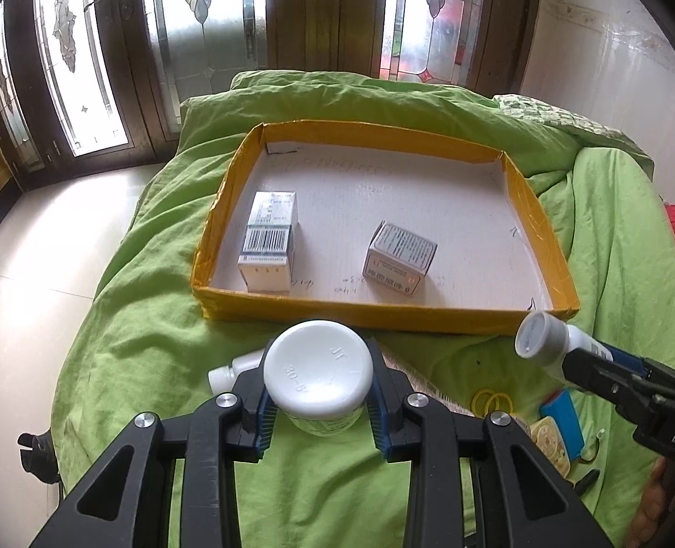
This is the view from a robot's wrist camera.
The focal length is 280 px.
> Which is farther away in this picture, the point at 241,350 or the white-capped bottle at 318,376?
The point at 241,350
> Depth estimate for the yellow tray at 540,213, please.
Approx. 9.3 inches
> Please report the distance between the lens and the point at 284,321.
Approx. 7.3 inches
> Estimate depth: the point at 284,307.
Approx. 6.7 inches
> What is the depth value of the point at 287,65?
Approx. 32.0 inches
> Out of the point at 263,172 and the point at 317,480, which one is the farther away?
The point at 263,172
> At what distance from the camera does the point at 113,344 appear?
Approx. 6.3 inches
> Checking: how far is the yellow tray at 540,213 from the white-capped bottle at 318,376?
Approx. 11.4 inches
